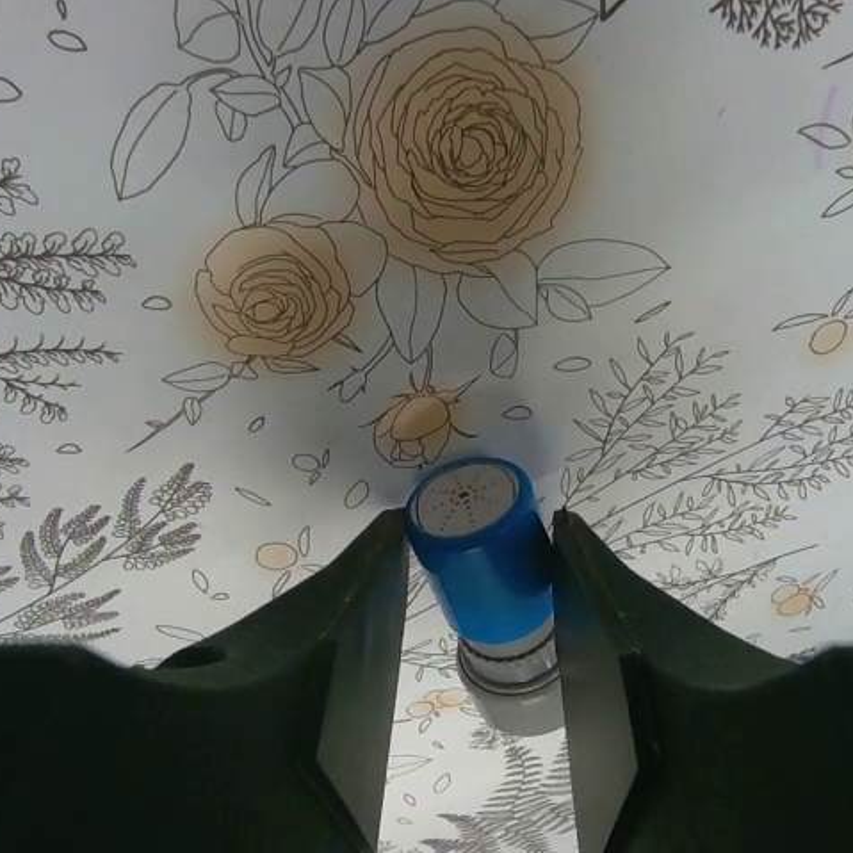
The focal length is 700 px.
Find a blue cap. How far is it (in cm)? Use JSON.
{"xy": [476, 533], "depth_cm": 13.0}
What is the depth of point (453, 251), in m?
0.125
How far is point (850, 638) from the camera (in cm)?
22.5
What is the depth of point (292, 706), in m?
0.061
